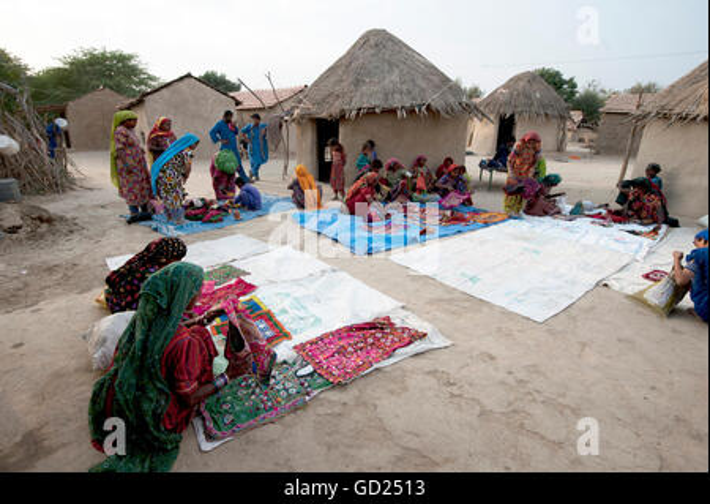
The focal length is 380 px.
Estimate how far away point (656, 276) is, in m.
4.055
